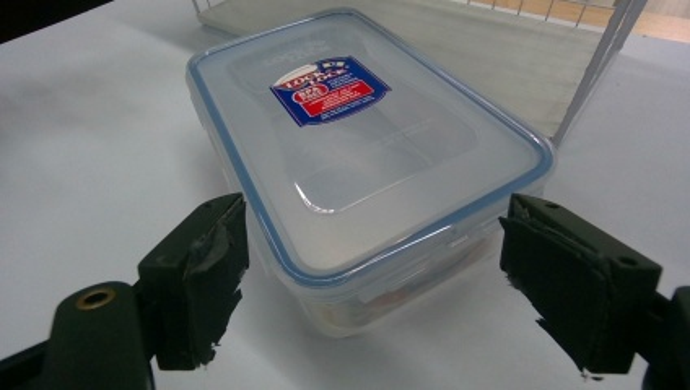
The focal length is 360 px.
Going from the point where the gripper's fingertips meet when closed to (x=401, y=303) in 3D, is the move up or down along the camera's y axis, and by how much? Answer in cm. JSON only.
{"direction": "down", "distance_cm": 5.0}

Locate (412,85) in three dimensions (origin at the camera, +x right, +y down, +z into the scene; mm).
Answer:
(38, -61, 197)

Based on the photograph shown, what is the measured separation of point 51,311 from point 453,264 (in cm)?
22.6

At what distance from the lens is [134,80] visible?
1.141 ft

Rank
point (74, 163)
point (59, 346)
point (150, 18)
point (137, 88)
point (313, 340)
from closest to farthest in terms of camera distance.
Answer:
point (59, 346)
point (313, 340)
point (74, 163)
point (137, 88)
point (150, 18)

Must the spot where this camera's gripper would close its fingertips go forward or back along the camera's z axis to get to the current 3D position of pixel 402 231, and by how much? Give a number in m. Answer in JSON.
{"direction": "forward", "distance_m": 0.030}

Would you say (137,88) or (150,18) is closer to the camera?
(137,88)

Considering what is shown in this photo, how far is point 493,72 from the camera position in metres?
0.288

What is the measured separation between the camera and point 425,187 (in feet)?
0.507

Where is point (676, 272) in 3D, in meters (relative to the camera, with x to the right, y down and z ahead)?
(0.177, 0.041, 0.188)

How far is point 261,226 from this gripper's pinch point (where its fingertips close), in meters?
0.057

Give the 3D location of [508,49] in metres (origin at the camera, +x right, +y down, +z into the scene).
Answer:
(0.142, -0.126, 0.304)

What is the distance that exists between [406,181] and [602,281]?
9.8cm

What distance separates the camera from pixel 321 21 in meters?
0.245

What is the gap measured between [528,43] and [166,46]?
1.203 feet

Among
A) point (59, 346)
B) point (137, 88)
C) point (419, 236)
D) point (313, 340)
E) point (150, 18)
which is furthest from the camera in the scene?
point (150, 18)

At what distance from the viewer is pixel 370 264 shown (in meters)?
0.134

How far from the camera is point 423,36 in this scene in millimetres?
331

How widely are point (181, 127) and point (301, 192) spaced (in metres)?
0.187

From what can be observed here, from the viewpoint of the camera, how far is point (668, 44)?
319 millimetres

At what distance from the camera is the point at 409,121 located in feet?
0.593

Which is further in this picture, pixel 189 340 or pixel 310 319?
pixel 310 319

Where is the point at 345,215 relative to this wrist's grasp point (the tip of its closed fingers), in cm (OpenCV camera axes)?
(-0.8, 0.2, 3.8)

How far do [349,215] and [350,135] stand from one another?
4.8cm

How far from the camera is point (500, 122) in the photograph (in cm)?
17.4

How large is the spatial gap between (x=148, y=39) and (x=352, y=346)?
40.9cm

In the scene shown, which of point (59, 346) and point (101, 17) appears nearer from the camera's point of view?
point (59, 346)
